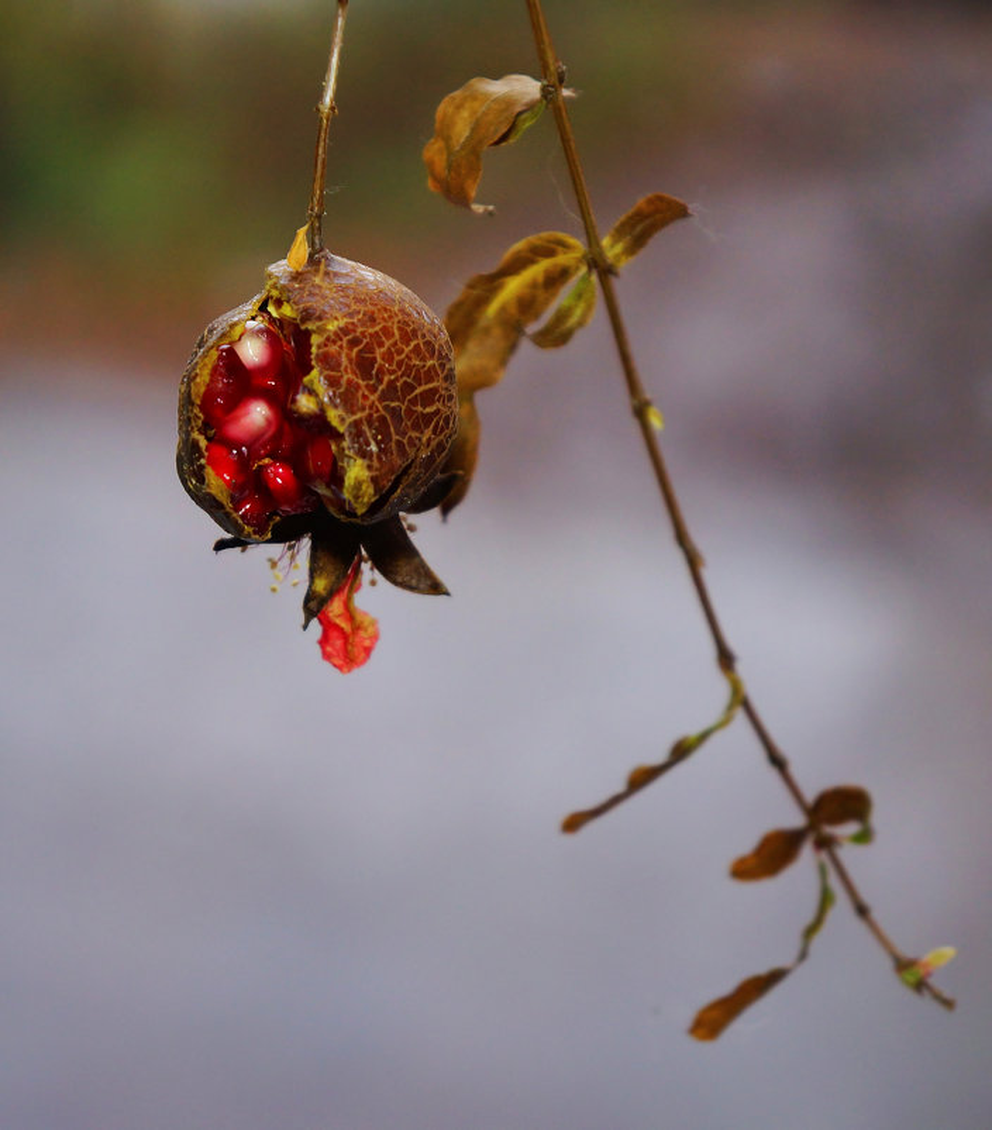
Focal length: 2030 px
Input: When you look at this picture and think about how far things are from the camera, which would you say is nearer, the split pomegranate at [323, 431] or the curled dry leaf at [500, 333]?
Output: split pomegranate
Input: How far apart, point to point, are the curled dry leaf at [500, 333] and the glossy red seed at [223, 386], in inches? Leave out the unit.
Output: 2.6
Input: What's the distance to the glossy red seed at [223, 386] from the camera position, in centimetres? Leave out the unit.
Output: 29.4
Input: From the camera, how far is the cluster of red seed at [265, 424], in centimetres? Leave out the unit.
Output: 29.2
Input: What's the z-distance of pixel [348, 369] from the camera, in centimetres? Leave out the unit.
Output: 28.7
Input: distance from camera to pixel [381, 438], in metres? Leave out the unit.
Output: 0.288
